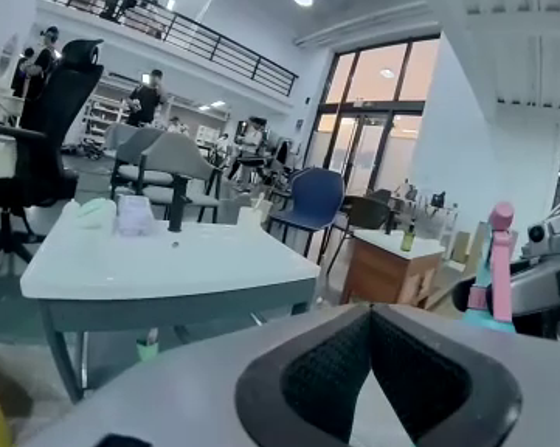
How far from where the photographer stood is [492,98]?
2.017m

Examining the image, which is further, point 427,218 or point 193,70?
point 193,70

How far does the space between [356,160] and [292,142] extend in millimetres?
2183

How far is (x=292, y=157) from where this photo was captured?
250.69 inches

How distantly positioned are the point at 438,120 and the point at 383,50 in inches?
111.60

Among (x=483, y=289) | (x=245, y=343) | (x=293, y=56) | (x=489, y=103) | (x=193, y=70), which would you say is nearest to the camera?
(x=245, y=343)

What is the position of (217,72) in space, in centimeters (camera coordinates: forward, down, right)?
(542.1, -367.4, -178.1)

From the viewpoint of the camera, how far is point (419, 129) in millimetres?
3354

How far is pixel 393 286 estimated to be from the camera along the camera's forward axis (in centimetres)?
116.2

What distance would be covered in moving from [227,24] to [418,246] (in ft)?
23.087

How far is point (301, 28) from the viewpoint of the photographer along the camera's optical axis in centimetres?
579.1

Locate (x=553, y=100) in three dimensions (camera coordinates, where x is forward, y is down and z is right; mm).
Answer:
(1372, -1568, 3370)

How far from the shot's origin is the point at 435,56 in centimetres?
330.8

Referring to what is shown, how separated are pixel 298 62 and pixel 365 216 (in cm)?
675.6

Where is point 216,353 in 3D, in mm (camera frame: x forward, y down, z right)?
(85, 46, -25)

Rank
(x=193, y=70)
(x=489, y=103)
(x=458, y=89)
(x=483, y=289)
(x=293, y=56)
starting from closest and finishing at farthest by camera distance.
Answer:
(x=483, y=289) → (x=489, y=103) → (x=458, y=89) → (x=193, y=70) → (x=293, y=56)

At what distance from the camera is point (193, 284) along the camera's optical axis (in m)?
0.525

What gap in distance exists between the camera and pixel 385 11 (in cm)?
348.6

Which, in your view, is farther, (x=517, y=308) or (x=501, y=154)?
(x=501, y=154)

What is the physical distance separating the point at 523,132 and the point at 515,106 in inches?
18.13

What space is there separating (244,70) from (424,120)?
4990 millimetres

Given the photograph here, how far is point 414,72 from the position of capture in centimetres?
371.6

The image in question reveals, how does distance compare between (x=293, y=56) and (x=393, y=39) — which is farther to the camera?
(x=293, y=56)
